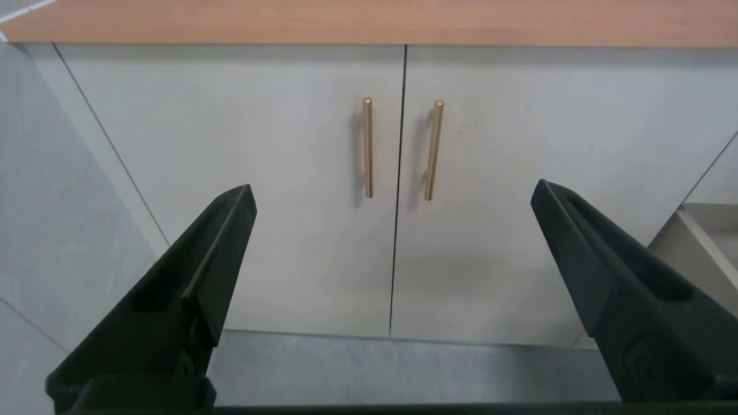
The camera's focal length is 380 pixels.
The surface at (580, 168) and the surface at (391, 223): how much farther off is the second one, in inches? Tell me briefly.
3.4 in more distance.
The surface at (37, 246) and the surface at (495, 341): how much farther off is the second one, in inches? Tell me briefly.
15.3 in more distance.
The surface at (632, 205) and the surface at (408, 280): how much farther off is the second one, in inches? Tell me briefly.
5.9 in more distance.
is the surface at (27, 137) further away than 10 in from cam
yes
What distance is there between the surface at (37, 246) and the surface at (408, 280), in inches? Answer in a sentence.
I get 21.2 in.
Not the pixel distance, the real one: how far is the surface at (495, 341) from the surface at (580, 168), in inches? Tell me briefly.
19.0 in or so.
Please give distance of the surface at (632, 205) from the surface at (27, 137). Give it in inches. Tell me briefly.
30.9 in or so.
